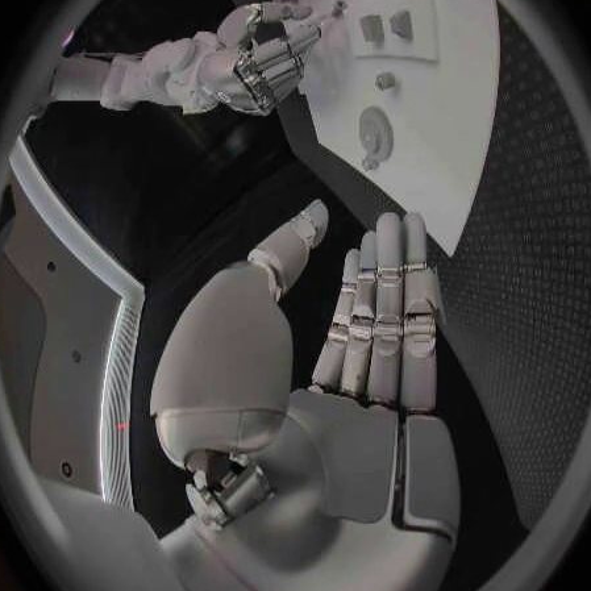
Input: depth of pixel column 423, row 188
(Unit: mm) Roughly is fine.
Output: 169 millimetres
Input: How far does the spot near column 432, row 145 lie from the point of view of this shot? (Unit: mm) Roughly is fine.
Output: 123 millimetres
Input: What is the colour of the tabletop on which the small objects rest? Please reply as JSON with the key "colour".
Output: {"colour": "white"}
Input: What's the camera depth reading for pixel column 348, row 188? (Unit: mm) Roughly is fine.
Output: 413 millimetres
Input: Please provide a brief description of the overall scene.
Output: A fisheye view shows a jointed robotic hand in the foreground, with a second robotic hand and forearm extending from the upper left. At the upper right, several small grey objects rest on a pale surface. The surroundings are mostly dark, with a bright, light-coloured edge running along the left side.
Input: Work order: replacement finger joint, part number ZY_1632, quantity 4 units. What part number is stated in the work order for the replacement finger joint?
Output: ZY_1632
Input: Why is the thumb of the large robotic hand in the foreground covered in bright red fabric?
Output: It is not; the thumb is plain grey.
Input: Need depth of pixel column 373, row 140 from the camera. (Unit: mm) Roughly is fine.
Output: 191 millimetres
